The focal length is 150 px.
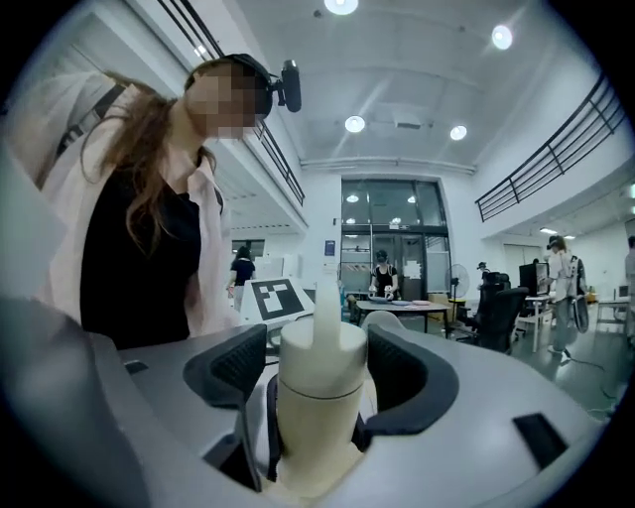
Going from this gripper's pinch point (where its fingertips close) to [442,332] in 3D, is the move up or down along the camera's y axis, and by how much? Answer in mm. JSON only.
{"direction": "down", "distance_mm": 1641}

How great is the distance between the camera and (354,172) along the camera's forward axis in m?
4.645

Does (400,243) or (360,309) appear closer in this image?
(360,309)

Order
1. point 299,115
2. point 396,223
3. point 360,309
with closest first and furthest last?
point 360,309
point 299,115
point 396,223

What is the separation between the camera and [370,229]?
4456 mm

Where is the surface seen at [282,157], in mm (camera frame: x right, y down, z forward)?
(-803, -2378, 3333)

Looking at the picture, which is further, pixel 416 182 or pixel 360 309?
pixel 416 182

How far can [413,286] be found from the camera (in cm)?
392.0

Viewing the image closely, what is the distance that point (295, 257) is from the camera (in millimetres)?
4611

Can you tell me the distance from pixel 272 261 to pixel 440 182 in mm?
6364

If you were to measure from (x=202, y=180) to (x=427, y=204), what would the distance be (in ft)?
19.348

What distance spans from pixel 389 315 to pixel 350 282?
317.3 centimetres

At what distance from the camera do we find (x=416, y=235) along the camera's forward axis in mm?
4138

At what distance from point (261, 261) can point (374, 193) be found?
14.454 feet

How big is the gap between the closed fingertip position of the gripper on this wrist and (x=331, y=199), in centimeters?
502.6

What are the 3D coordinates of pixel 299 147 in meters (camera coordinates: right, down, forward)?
(-0.519, -3.559, 4.451)

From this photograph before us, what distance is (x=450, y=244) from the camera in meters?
3.740

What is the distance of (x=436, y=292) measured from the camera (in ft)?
12.288

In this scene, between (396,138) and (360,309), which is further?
(396,138)

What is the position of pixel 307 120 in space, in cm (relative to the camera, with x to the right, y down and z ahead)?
(-21.3, -380.1, 349.1)

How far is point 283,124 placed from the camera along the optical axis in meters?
3.531

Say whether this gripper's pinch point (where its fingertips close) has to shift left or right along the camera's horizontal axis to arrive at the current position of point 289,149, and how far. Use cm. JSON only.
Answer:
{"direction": "left", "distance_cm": 75.6}

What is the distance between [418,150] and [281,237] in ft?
17.895

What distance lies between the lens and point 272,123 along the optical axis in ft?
9.848

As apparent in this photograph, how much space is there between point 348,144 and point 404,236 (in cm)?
341.3

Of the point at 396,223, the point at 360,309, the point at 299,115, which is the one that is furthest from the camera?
the point at 396,223

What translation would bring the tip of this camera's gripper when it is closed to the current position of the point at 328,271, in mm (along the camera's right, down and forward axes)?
(434, 507, 4312)
